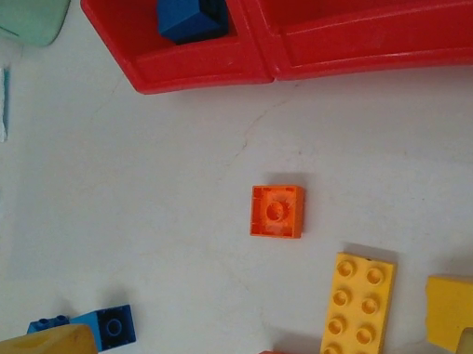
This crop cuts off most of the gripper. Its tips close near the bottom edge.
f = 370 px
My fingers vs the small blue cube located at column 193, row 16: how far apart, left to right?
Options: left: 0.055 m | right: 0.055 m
left: 0.055 m
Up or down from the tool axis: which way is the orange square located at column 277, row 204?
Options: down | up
down
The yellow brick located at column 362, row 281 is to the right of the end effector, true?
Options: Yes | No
Yes
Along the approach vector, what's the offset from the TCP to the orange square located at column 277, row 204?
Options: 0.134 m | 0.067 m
0.134 m
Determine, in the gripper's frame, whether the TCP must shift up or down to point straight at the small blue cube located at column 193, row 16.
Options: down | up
up
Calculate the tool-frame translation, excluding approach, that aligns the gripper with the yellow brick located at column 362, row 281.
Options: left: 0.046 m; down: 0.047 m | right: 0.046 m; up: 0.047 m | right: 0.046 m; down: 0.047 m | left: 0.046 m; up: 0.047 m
right: 0.046 m; down: 0.047 m
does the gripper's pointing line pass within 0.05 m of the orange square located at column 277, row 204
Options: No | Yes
Yes
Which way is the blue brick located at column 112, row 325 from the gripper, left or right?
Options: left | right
left
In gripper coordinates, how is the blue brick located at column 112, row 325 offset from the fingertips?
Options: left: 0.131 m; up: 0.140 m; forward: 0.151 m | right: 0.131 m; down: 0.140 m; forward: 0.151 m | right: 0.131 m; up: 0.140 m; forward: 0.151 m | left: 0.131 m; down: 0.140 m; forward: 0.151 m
left: 0.131 m; down: 0.140 m; forward: 0.151 m
